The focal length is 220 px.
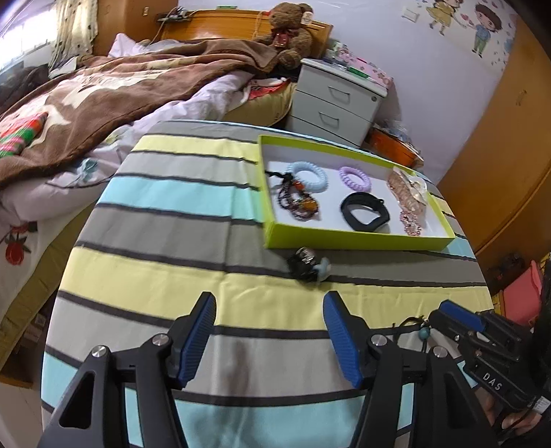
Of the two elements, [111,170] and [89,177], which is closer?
[89,177]

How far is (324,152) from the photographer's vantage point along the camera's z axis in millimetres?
298

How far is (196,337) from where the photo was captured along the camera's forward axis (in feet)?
0.271

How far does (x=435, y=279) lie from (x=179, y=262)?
0.295 meters

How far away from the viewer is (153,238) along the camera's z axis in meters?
0.176

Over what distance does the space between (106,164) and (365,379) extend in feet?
1.592

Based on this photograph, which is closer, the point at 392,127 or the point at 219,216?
the point at 219,216

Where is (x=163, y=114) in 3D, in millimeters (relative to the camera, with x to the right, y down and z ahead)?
(-258, -261, 430)

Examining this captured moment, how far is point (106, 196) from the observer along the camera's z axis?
0.626 feet

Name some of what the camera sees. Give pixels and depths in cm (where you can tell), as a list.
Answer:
- black band (364,212)
- lime green tray (358,239): 20.3 cm
- purple coil tie (354,177)
- pink hairpin (411,221): 28.2 cm
- blue coil tie (308,174)
- beaded bracelet (296,201)

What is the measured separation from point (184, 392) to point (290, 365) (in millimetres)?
78

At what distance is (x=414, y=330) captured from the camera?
0.175 metres

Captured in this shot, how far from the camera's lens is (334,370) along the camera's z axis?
5.49 inches

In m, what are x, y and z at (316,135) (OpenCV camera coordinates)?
(0.201, -0.437, 1.030)

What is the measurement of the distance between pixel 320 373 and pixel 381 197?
0.833 ft

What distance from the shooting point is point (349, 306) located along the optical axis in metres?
0.179

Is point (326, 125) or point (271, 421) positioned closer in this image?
point (271, 421)

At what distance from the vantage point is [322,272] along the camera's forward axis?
6.83 inches
